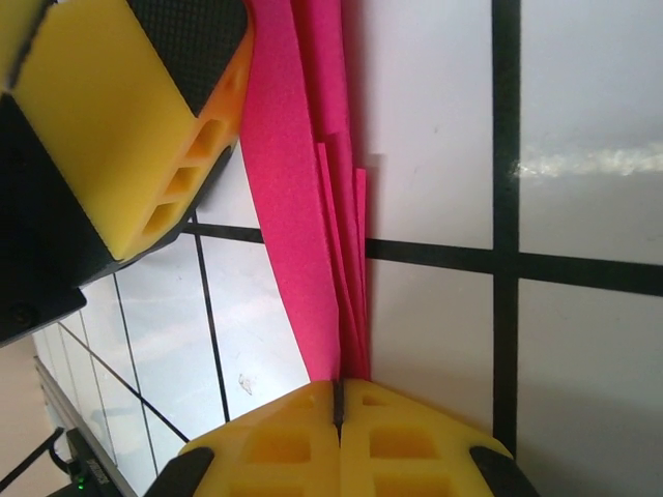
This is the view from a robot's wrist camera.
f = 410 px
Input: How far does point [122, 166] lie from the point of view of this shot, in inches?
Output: It's roughly 3.4 inches from the lens.
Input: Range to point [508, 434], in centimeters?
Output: The camera is 6.8 centimeters from point [508, 434].
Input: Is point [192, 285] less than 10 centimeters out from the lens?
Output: No
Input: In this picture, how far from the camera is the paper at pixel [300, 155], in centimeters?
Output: 8.1 centimeters from the camera.
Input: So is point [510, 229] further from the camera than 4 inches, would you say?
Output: No
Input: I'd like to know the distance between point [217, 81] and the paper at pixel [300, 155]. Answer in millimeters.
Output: Around 21 millimeters, point to point.
